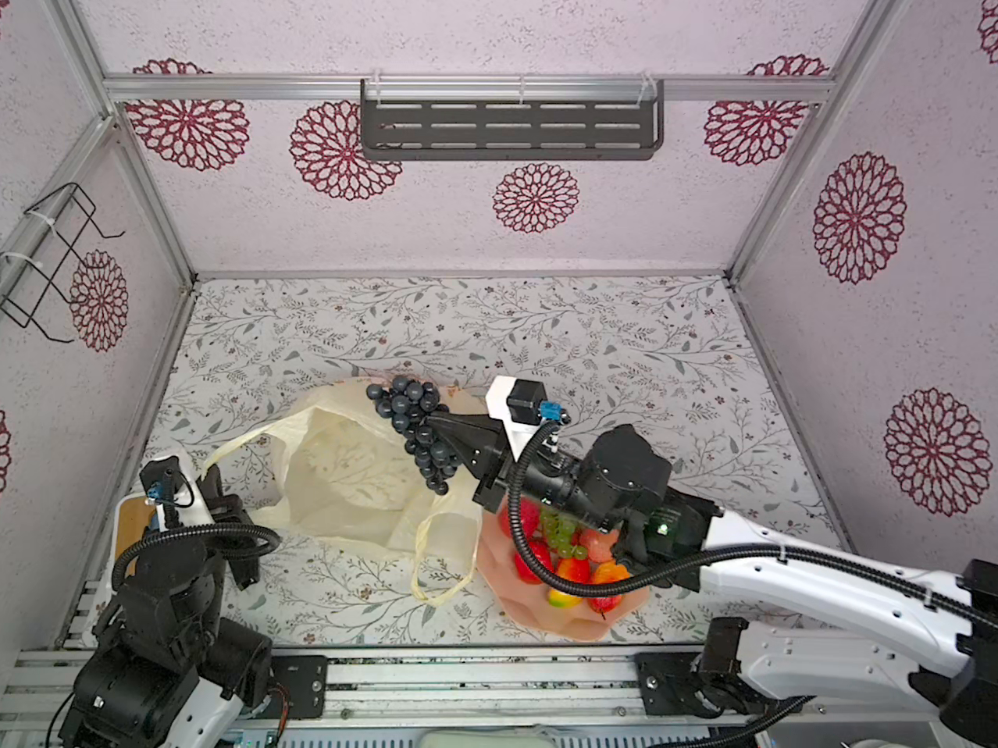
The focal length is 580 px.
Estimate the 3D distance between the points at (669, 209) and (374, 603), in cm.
91.0
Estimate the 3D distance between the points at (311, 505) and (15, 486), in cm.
40.7
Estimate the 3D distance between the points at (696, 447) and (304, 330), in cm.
74.7
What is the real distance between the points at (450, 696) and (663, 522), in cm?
42.0
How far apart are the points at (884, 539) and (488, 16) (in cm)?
99.6
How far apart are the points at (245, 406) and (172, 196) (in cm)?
43.6
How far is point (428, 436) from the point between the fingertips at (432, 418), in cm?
2.2
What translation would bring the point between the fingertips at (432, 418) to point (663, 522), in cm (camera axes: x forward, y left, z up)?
-7.4, -21.4, -8.5
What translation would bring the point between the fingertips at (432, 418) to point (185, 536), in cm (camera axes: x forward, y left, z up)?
-9.5, 21.8, -9.0
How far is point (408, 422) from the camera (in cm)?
59.6
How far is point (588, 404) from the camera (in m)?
1.043
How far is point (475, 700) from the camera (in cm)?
75.5
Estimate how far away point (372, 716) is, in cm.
75.1
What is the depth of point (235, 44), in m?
0.897
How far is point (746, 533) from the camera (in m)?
0.510
